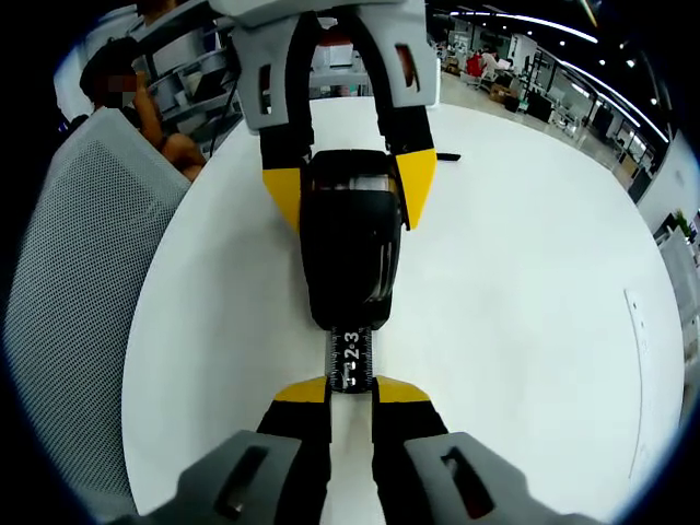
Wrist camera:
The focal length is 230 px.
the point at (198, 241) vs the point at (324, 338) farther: The point at (198, 241)
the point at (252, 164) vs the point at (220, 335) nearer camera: The point at (220, 335)
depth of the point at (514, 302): 14.5 centimeters
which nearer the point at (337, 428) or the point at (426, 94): The point at (426, 94)
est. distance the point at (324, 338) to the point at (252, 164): 22.6 centimeters
